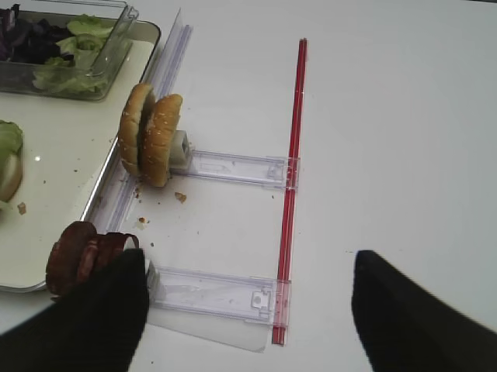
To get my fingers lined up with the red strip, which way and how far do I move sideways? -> From here, 3.7 cm to the right.
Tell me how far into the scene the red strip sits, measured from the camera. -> 36.7 cm from the camera.
